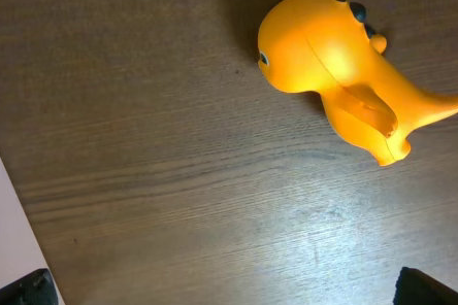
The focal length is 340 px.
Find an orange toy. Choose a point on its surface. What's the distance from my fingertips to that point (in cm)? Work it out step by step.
Where the fingertips would meet: pixel (217, 288), depth ~ 9.5 cm
Orange toy: pixel (322, 48), depth ~ 19.9 cm
Ahead = object depth - fingertip depth = 19.9 - 9.5 = 10.4 cm
Right of the fingertips ~ 6.2 cm
Down from the fingertips ~ -10.5 cm
Distance = sqrt(ahead**2 + right**2 + down**2) = sqrt(10.4**2 + 6.2**2 + (-10.5)**2) = 16.0 cm
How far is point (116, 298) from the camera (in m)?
0.311
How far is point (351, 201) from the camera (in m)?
0.317
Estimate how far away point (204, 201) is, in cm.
29.2
